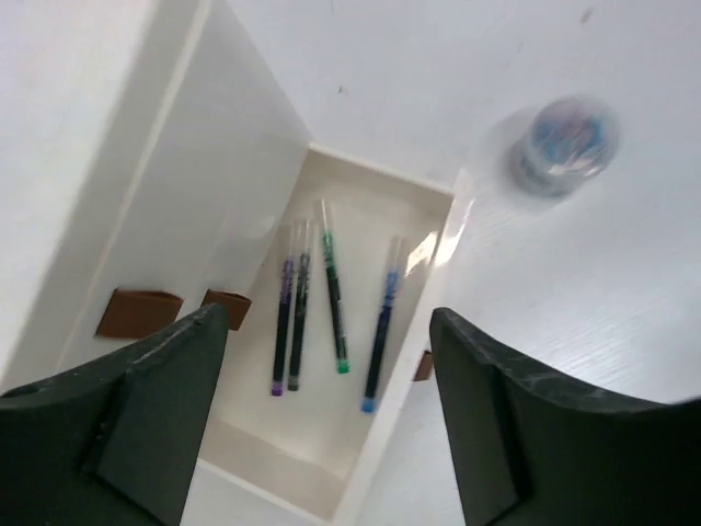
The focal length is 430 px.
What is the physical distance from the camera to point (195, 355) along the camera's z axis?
121mm

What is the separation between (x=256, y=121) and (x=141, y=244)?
0.086 meters

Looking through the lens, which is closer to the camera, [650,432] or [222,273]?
[650,432]

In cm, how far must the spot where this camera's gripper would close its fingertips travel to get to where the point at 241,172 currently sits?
10.4

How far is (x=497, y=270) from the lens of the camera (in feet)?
1.134

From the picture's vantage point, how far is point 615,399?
2.79 inches

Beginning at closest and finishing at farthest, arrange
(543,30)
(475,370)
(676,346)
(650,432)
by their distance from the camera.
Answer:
(650,432), (475,370), (676,346), (543,30)

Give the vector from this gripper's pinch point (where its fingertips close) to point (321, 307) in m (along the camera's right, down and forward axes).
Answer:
(-0.012, 0.017, 0.214)

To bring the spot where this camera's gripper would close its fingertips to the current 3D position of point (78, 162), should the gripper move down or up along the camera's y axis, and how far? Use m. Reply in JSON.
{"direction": "up", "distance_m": 0.048}

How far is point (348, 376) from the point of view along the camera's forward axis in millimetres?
359

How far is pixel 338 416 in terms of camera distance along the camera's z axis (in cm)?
35.9

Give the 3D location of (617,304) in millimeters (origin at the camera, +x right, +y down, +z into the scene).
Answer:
(212, 29, 329)

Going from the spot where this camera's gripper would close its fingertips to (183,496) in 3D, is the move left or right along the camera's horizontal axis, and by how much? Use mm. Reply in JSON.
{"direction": "left", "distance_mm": 37}

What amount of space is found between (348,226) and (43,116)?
248 mm

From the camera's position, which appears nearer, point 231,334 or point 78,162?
point 78,162

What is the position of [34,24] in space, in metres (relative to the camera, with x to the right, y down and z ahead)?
(-0.103, -0.081, 0.143)

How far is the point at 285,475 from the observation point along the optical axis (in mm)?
320

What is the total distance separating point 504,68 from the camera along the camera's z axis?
355 millimetres

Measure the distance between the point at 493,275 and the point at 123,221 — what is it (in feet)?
0.919

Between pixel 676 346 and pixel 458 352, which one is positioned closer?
pixel 458 352

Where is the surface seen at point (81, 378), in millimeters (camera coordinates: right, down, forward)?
(-51, 22, 83)

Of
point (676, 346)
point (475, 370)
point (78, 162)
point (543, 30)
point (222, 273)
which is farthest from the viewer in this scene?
point (543, 30)

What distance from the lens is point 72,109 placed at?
134 mm

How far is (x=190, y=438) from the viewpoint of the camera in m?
0.117

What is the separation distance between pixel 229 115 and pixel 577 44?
1.020ft

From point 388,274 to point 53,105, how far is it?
26.1cm

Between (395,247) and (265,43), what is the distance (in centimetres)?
22.4
